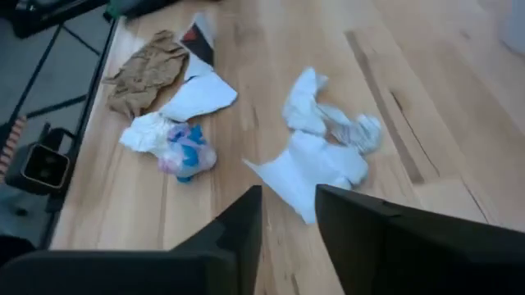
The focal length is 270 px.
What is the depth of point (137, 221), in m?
0.266
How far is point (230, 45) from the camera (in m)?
0.363
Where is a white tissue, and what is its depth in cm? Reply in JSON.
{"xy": [314, 163], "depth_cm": 22.4}
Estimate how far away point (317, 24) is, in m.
0.333
